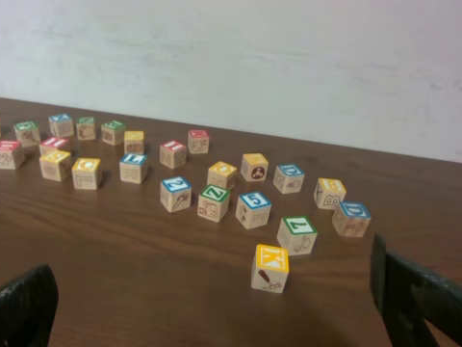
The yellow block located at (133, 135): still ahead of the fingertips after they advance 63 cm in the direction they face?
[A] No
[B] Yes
A
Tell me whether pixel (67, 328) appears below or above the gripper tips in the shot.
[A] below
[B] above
A
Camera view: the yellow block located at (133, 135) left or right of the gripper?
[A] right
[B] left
B
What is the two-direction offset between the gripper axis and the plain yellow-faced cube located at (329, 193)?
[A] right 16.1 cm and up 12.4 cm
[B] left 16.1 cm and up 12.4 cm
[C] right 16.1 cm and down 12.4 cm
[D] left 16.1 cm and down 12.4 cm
C
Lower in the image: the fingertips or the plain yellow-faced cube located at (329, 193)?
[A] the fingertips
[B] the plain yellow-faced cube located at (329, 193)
A
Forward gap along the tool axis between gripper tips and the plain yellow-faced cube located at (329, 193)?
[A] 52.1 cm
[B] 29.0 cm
B
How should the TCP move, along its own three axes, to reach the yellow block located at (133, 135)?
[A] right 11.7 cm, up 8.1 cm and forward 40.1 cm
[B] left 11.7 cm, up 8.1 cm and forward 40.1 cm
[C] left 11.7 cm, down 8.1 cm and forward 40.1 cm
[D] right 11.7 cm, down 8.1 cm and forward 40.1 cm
C
